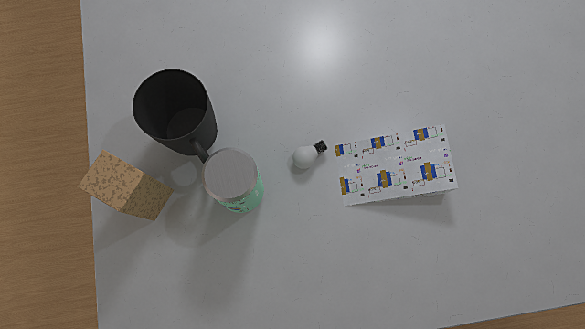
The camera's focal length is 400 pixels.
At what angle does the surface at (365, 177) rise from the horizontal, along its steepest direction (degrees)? 18 degrees
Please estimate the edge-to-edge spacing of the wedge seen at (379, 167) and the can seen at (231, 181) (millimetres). 112 millimetres
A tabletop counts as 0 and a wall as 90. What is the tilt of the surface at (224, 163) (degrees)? 0 degrees
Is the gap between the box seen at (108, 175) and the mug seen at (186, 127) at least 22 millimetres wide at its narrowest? yes
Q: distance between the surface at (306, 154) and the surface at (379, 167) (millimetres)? 107 millimetres
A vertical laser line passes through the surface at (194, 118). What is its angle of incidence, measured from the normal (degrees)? 0 degrees
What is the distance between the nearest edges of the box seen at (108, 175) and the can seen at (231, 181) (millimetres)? 65 millimetres
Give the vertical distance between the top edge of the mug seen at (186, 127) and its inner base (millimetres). 110 millimetres
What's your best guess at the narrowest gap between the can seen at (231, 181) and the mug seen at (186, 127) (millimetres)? 5 millimetres
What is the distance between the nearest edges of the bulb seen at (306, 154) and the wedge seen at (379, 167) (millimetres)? 17 millimetres
